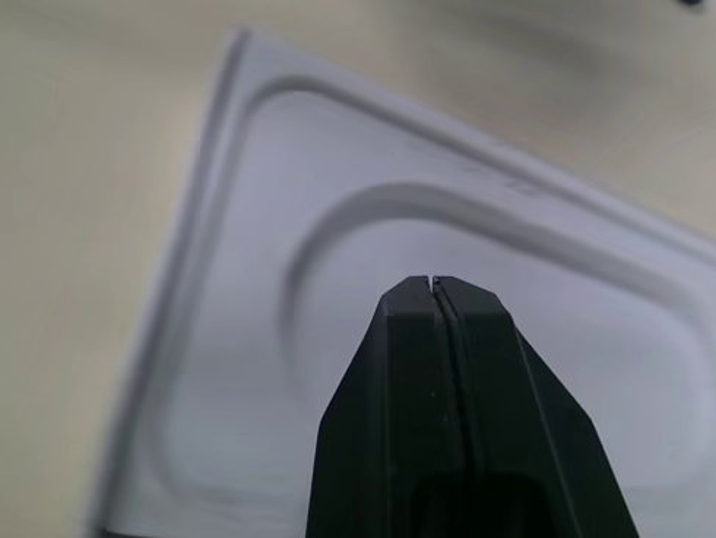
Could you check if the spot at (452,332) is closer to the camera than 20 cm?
Yes

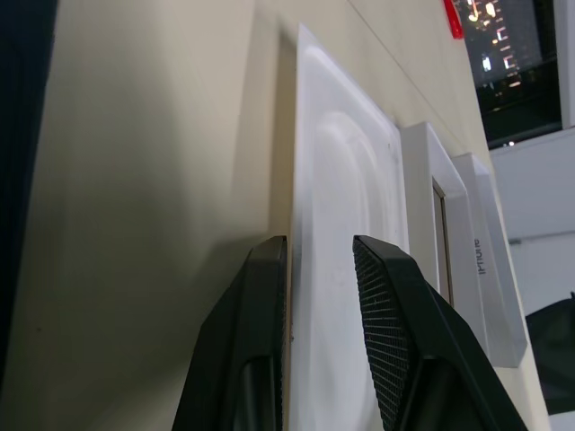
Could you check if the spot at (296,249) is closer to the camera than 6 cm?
No

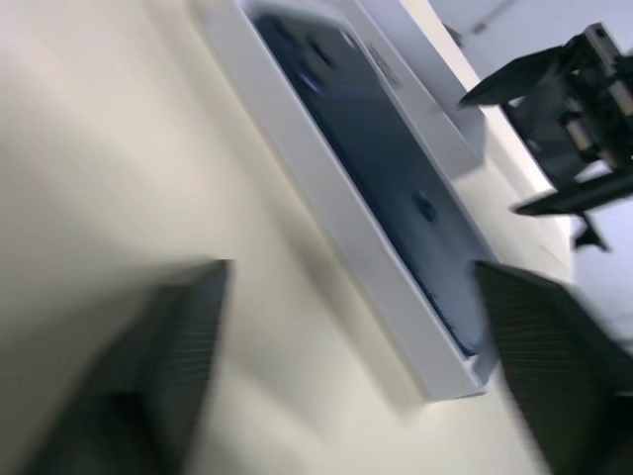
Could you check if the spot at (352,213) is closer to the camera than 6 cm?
No

